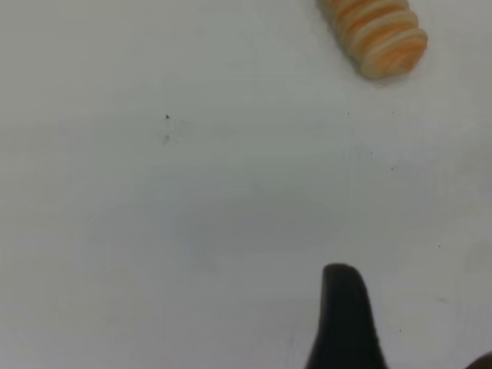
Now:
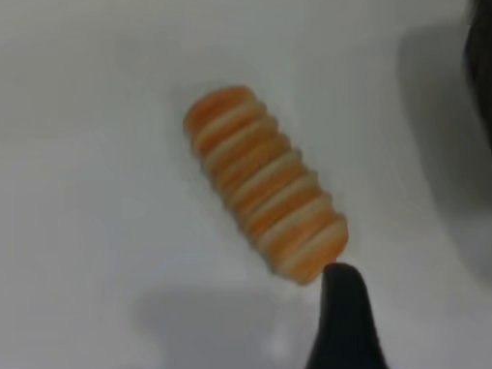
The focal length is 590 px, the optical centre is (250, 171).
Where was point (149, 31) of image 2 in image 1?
out of view
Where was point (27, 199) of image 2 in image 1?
[180, 6]
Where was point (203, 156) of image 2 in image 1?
out of view
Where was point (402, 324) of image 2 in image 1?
[461, 131]
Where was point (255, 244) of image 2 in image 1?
[348, 48]
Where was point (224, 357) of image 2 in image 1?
[307, 129]
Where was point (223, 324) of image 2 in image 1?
[311, 107]
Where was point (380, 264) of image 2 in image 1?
[449, 89]
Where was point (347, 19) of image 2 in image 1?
out of view
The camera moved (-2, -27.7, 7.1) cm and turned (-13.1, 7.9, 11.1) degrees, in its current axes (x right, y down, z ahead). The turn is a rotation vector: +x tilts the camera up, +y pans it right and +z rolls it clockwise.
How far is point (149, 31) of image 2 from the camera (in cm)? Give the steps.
In image 1: out of view, so can't triangulate
Estimated depth ≈ 46.3 cm
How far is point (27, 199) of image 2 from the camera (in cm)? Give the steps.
In image 1: (180, 6)
Lens distortion: small
With the camera's turn undone = (180, 6) rotated by (13.1, -7.9, -11.1) degrees = (36, -132)
Shift in y = -132 - 199 = -331 px
Pixels from centre = -132 - 171 = -303 px
Depth = (focal length × move down - pixels from centre × move ahead) / shift = (590 × (-27.7) - (-303) × 7.1) / (-331) = (-16343 - (-2151.3)) / (-331) = -14191.7 / (-331) = 42.9 cm
